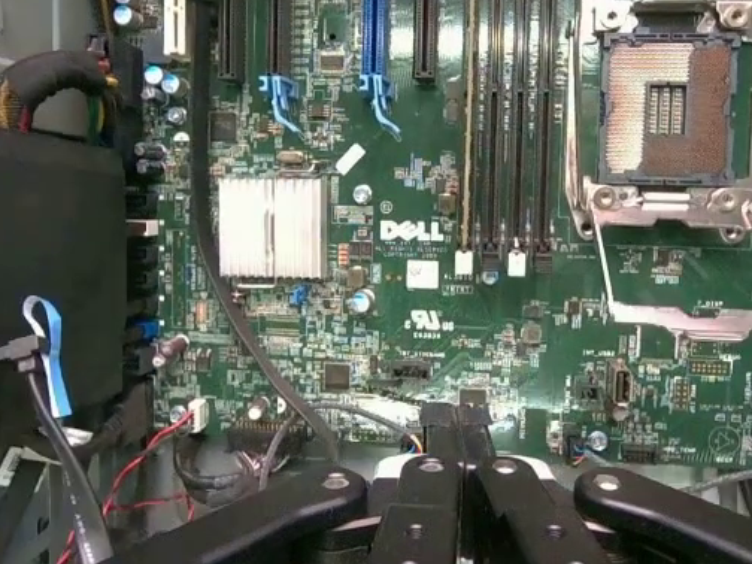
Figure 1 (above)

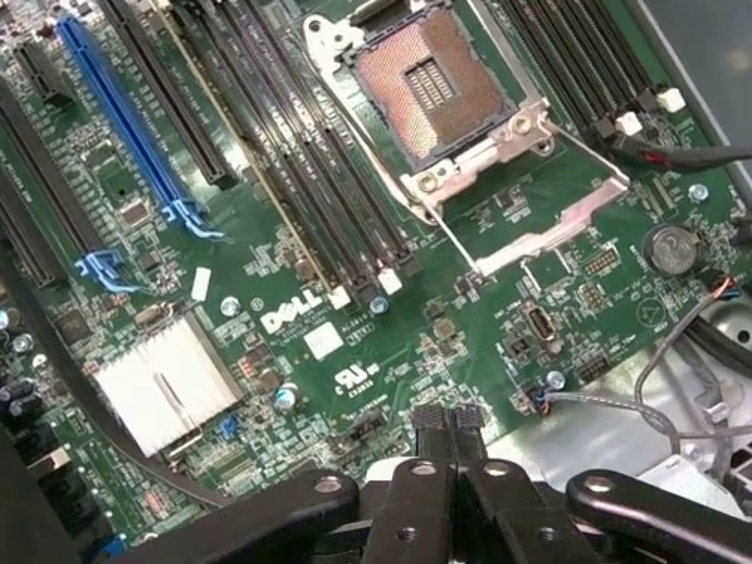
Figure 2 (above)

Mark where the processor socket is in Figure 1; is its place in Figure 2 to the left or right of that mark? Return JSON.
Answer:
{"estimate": "left"}
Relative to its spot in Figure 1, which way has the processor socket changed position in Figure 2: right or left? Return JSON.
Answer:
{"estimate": "left"}
